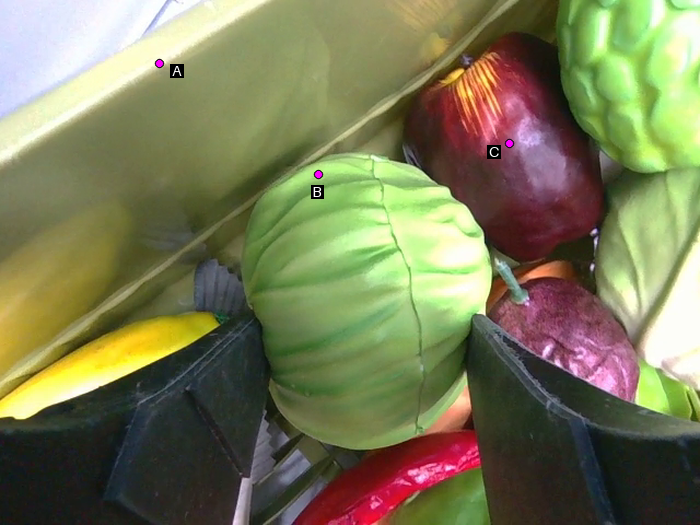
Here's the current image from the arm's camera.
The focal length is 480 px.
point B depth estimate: 131mm.
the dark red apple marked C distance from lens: 153mm.
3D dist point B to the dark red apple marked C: 67mm.
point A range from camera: 67mm.
